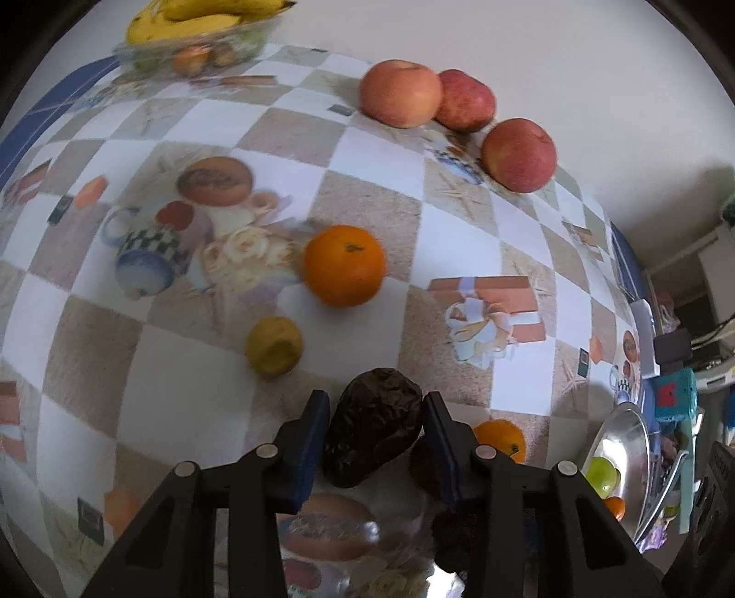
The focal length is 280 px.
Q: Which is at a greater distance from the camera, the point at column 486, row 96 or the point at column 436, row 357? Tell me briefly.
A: That's the point at column 486, row 96.
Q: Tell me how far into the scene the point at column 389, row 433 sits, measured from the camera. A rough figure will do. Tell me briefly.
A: About 0.10 m from the camera.
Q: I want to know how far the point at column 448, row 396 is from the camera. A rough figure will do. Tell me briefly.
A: Roughly 0.15 m from the viewpoint.
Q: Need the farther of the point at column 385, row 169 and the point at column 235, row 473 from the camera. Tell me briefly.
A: Looks like the point at column 385, row 169.
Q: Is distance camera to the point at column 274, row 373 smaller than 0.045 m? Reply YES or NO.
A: NO
